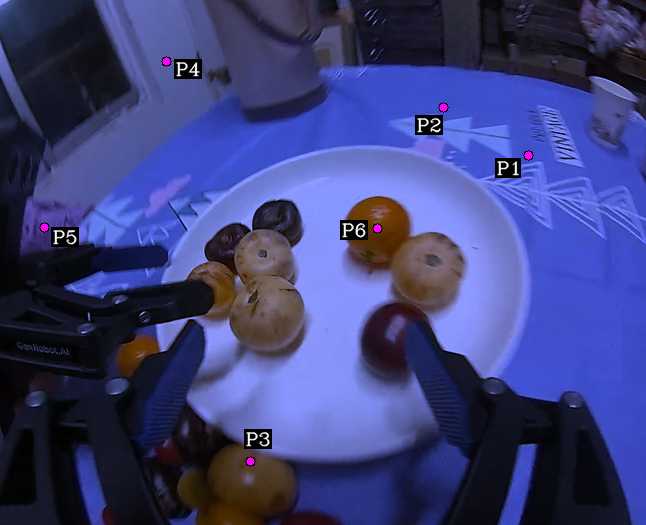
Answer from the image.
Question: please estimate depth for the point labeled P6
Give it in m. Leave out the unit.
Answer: 0.192

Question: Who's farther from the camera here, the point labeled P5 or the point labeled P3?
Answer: point labeled P5

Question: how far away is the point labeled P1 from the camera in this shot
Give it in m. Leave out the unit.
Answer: 0.279

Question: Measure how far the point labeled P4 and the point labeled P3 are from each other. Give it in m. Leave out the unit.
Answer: 1.585

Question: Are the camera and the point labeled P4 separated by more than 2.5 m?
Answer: no

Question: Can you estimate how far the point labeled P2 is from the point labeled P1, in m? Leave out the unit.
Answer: 0.157

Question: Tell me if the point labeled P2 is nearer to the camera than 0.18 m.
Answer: no

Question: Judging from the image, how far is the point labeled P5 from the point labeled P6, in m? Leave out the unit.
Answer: 0.944

